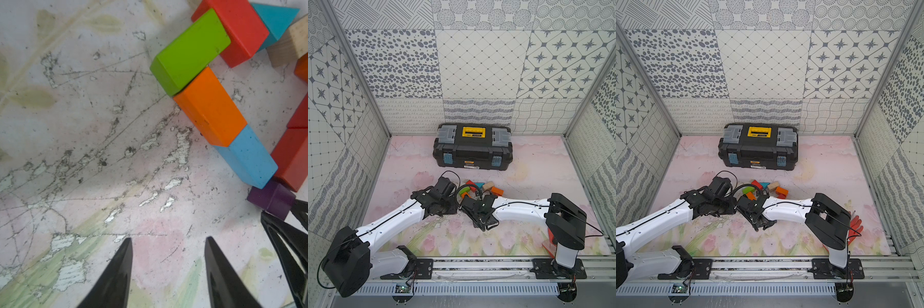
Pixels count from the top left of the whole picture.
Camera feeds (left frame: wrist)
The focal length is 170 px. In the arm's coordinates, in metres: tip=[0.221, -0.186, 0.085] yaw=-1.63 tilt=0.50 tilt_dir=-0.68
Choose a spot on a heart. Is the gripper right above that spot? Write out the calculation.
Heart: at (211, 107)
Spot straight below the gripper: (146, 201)
Gap right in the image ≈ 0.049 m
Gap up in the image ≈ 0.080 m
Image right, in the arm's axes = (cos(yaw), sin(yaw)) = (cos(-1.63), sin(-1.63)) = (-0.059, -0.998)
Image up, in the arm's axes = (-sin(yaw), cos(yaw)) = (0.998, -0.059)
Move = gap right · image right + gap up · image up = 0.049 · (-0.059, -0.998) + 0.080 · (0.998, -0.059) = (0.077, -0.054) m
Target = tip + move = (0.221, -0.186) + (0.077, -0.054) = (0.298, -0.240) m
Distance to move = √(0.077² + (-0.054)²) = 0.094 m
Lined up (within 0.02 m)? 0.094 ≥ 0.02, so no
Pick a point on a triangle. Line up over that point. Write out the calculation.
Triangle: at (272, 19)
Spot straight below the gripper: (146, 201)
Gap right in the image ≈ 0.107 m
Gap up in the image ≈ 0.154 m
Image right, in the arm's axes = (cos(yaw), sin(yaw)) = (cos(-1.63), sin(-1.63)) = (-0.059, -0.998)
Image up, in the arm's axes = (-sin(yaw), cos(yaw)) = (0.998, -0.059)
Move = gap right · image right + gap up · image up = 0.107 · (-0.059, -0.998) + 0.154 · (0.998, -0.059) = (0.147, -0.116) m
Target = tip + move = (0.221, -0.186) + (0.147, -0.116) = (0.368, -0.302) m
Distance to move = √(0.147² + (-0.116)²) = 0.187 m
Lined up to begin with (within 0.02 m)? 0.187 ≥ 0.02, so no
